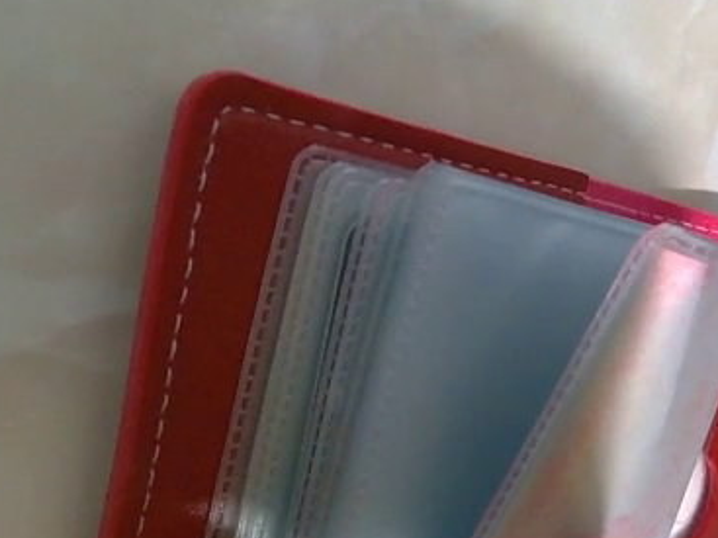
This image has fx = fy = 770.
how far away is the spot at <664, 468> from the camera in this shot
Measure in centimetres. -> 10.4
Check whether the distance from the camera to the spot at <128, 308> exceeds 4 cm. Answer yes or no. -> Yes
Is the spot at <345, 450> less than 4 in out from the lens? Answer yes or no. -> Yes
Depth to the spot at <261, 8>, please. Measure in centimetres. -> 8.7
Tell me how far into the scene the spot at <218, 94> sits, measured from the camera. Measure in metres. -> 0.083
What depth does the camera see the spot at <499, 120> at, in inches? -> 4.1
